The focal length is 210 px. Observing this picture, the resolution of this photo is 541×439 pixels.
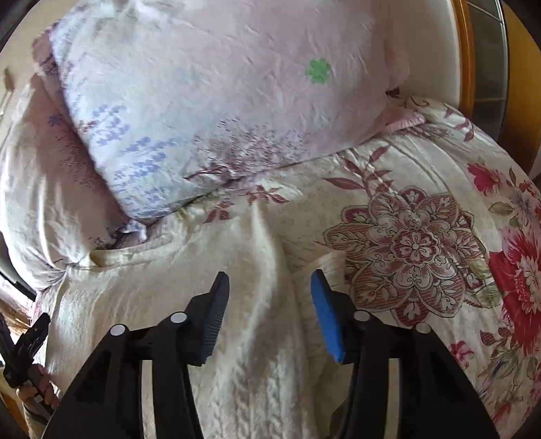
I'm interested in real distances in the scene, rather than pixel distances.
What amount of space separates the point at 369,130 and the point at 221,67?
0.599 ft

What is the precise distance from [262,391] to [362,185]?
0.647ft

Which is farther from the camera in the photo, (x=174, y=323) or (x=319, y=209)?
(x=319, y=209)

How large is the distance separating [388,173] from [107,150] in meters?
0.316

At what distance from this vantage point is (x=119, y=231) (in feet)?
0.906

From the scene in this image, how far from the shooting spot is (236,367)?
0.114m

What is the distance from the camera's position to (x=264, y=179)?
0.247 metres

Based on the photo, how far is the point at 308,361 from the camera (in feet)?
0.346

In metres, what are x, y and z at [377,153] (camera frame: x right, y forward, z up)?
(0.126, 0.221, 0.078)

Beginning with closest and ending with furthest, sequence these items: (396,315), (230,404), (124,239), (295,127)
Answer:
(230,404), (396,315), (295,127), (124,239)

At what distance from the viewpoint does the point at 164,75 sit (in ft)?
0.442

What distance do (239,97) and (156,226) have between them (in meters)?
0.207

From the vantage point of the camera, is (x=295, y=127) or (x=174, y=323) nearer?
(x=174, y=323)

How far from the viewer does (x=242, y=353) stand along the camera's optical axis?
119 mm

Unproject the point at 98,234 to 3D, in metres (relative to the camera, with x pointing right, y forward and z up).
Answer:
(-0.260, 0.246, -0.022)

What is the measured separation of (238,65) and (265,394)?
0.230 metres

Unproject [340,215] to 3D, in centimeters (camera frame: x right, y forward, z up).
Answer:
(6.4, 18.8, 0.4)

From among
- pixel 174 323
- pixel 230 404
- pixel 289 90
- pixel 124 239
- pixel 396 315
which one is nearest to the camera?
pixel 174 323

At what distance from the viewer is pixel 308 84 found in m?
0.153

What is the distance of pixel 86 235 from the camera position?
9.13 inches

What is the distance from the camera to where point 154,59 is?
124 mm

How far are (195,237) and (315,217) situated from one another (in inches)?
4.94

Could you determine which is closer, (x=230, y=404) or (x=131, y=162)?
(x=230, y=404)
